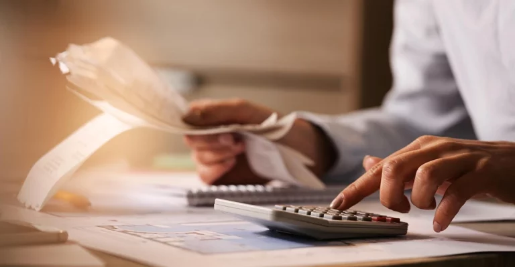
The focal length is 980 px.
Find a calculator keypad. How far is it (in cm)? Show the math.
Location: (336, 214)
Edge pixels: (275, 207), (399, 221)
Apparent size = sqrt((399 - 275)^2 + (221 - 207)^2) = 125 px
Actual size ≈ 9.6 cm
Depth = focal length * actual size / apparent size = 980 * 9.6 / 125 = 75.3 cm
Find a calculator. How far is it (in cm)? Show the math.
Location: (315, 220)
Edge pixels: (214, 208), (406, 229)
Apparent size = sqrt((406 - 214)^2 + (229 - 208)^2) = 193 px
Actual size ≈ 14.5 cm
Depth = focal length * actual size / apparent size = 980 * 14.5 / 193 = 73.6 cm
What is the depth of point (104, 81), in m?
0.912
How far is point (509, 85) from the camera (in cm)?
108.4
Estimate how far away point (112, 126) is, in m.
0.895
